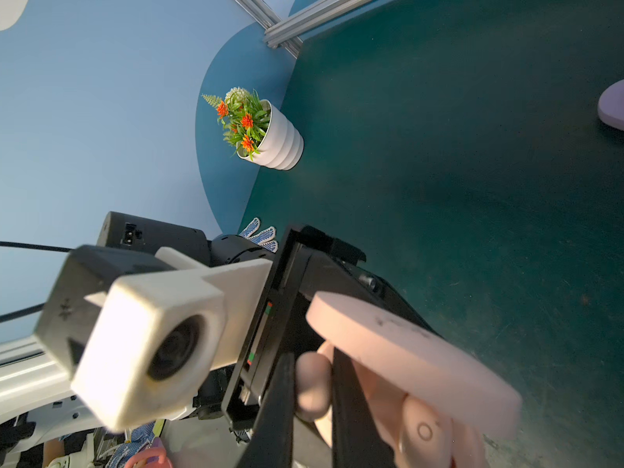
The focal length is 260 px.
Q: Camera distance of pixel <21, 79>? No need to be exact.
A: 440 mm.
Q: Camera distance of pixel <582, 163>? No need to be exact.
A: 279 mm.
Q: Camera distance of pixel <236, 279>? No need to be exact.
A: 121 mm.
Q: Camera distance of pixel <596, 176>? No need to be exact.
A: 271 mm.
